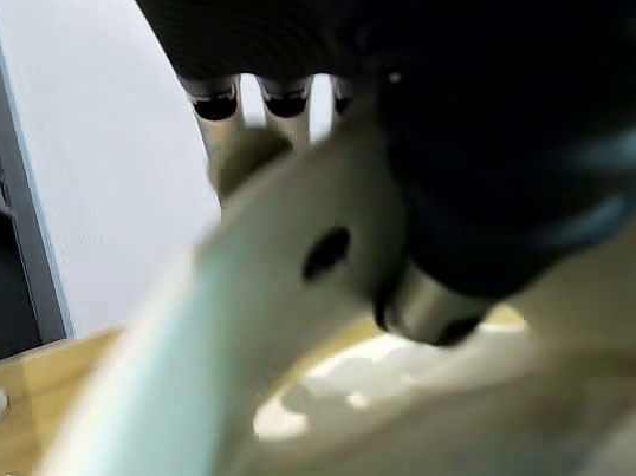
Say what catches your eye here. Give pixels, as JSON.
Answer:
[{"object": "slipper", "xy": [312, 416]}]

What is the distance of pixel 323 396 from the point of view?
12.4 centimetres

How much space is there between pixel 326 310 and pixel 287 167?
1.63 inches

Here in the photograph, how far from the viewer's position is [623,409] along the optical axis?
0.366 ft

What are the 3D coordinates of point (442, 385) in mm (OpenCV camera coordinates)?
(45, 53, 129)

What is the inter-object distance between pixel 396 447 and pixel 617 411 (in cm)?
7.3

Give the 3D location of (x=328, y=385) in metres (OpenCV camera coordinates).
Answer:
(0.004, 0.052, 0.128)

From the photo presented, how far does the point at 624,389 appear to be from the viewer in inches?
4.38

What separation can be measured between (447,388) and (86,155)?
0.190 meters

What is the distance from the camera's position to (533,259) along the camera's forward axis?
6.1 centimetres

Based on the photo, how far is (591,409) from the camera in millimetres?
119

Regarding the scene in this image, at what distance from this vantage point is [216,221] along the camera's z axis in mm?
68

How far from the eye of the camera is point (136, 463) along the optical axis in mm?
69

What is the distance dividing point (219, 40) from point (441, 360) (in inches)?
4.79

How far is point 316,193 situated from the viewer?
71 mm

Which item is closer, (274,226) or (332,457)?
(274,226)

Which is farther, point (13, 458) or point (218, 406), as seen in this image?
point (13, 458)

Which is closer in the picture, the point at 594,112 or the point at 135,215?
the point at 594,112
